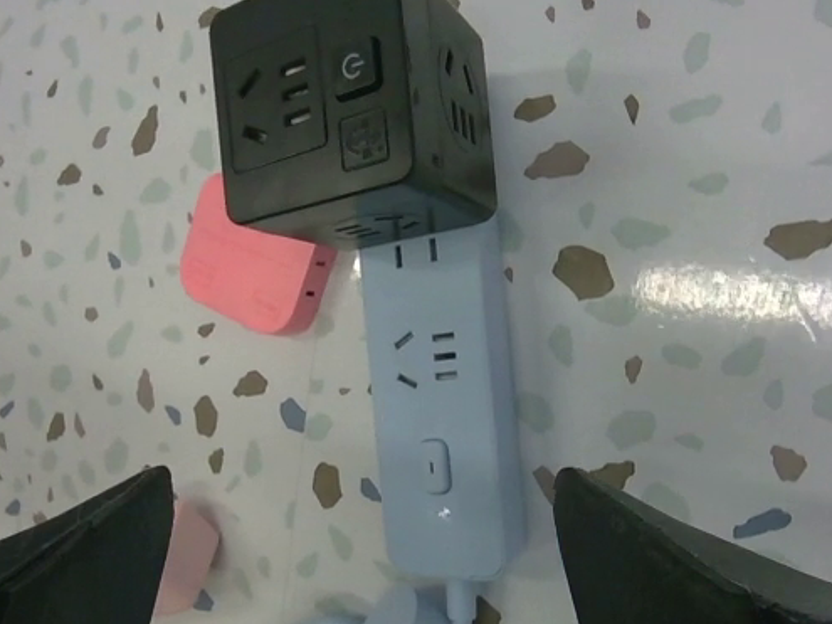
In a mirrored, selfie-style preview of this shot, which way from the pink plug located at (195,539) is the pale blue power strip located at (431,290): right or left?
left
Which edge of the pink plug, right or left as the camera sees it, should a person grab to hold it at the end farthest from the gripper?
left
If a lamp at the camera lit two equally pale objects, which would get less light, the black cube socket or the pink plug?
the pink plug
